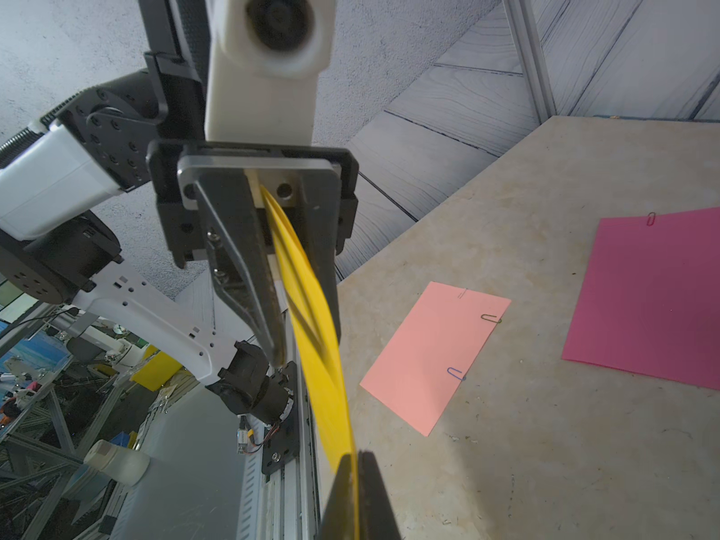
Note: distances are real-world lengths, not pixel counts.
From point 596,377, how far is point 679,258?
153 mm

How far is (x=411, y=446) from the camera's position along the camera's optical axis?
347mm

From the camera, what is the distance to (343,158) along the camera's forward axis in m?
0.145

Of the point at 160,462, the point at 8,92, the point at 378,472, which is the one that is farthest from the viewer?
the point at 160,462

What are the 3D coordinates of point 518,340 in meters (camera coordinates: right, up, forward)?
(0.190, -0.080, 0.359)

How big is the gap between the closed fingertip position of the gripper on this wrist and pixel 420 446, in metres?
0.293

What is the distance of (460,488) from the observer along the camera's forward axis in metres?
0.291

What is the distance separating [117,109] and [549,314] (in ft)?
1.436

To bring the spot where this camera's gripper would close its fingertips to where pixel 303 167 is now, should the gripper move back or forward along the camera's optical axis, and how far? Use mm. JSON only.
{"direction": "forward", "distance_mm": 36}

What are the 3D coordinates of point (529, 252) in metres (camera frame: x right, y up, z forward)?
(0.244, 0.022, 0.438)

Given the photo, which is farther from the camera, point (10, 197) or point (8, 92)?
point (8, 92)

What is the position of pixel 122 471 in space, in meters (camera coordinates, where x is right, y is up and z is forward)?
(-0.508, -0.402, 0.625)

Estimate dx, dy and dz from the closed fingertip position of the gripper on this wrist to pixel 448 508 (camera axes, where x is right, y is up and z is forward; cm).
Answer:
(8.7, -16.3, 19.3)

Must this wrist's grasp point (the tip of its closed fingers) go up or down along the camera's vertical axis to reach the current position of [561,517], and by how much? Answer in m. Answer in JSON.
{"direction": "down", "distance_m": 0.133}

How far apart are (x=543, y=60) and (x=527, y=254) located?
1.381 ft

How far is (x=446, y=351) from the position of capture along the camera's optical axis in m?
0.408

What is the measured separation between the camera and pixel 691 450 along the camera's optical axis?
0.729ft

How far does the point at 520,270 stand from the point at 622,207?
141 millimetres

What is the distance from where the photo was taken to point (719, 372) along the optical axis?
242 mm

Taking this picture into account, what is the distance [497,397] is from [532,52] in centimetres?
62.4

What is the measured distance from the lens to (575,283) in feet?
1.200

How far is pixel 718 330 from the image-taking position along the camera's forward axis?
261 millimetres

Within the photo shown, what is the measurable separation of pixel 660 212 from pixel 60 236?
0.684 metres

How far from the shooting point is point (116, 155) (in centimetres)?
22.5

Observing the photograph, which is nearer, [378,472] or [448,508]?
[378,472]

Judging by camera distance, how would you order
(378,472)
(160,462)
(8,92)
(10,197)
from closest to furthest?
(378,472)
(10,197)
(8,92)
(160,462)

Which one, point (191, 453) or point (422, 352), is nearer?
point (422, 352)
